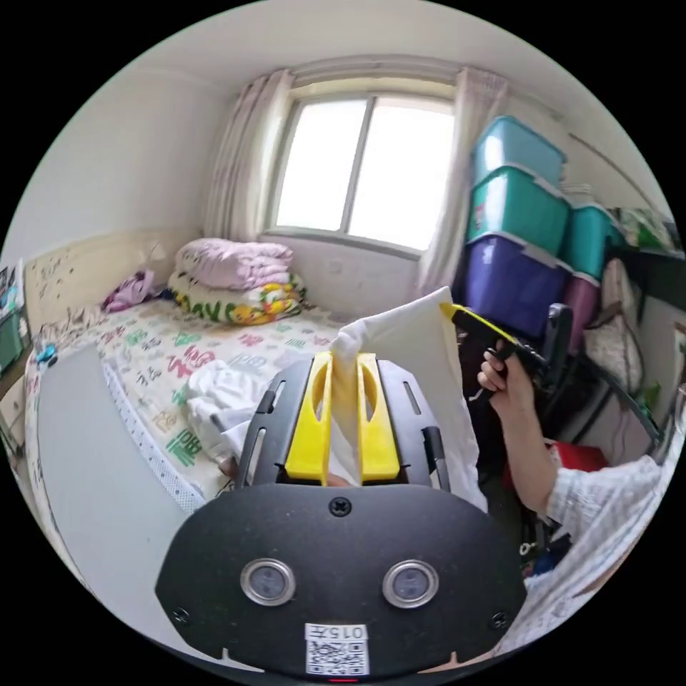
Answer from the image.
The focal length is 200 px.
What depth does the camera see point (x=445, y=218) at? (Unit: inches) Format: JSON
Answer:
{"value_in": 34.6}
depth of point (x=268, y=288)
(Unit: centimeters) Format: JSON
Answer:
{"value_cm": 107.7}
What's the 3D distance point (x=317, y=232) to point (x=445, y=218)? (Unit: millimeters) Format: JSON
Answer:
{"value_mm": 983}
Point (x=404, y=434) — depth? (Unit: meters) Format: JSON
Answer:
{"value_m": 0.071}
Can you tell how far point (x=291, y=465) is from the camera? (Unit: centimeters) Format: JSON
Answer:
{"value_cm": 6.1}
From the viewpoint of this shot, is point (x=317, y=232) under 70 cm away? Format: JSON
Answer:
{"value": false}
